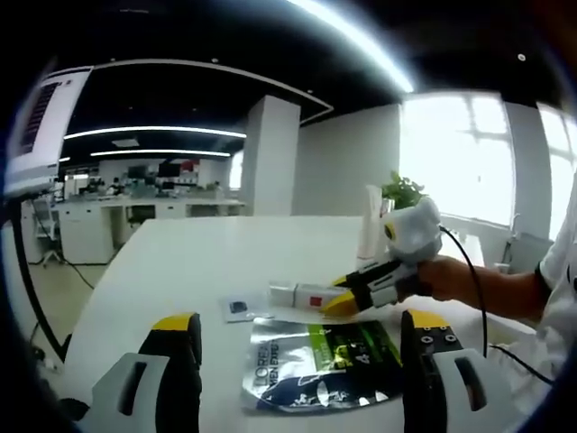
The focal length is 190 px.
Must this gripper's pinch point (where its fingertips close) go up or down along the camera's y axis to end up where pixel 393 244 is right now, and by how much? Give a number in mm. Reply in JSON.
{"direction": "up", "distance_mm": 28}

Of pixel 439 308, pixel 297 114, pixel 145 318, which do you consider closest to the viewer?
pixel 145 318

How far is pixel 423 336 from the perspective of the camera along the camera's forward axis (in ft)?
0.222

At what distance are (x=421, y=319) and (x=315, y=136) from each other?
12.653ft

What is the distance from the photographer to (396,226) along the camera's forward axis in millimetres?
219

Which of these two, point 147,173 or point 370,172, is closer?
point 370,172

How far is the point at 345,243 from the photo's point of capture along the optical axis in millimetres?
610

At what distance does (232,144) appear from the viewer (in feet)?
15.437

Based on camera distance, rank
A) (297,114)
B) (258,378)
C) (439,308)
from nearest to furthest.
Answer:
(258,378), (439,308), (297,114)

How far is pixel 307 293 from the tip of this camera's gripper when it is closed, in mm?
121

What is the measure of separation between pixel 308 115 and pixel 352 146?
1.144 metres

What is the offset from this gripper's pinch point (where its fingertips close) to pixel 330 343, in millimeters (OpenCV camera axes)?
(36, 66, 41)

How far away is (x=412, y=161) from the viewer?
2201 millimetres

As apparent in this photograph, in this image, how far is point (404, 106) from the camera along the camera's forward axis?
6.990ft

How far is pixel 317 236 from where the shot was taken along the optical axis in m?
0.673

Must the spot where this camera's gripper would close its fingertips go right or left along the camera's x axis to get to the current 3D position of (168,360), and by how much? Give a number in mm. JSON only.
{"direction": "left", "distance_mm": 52}

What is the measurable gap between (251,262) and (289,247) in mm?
156

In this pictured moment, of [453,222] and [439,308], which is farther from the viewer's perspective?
[453,222]

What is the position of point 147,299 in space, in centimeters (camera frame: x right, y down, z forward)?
(-19.8, 9.4, 18.1)

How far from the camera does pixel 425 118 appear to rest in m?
1.912

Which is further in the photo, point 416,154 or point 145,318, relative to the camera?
point 416,154

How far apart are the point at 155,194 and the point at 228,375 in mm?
5462

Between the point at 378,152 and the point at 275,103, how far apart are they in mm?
1837

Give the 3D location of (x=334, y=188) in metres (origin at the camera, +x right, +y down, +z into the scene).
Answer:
(0.650, -0.666, 3.217)

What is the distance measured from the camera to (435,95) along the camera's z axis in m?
1.678

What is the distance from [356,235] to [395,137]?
2.367 metres

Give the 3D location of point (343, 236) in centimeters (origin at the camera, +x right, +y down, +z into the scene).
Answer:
(17.7, 3.5, 71.0)
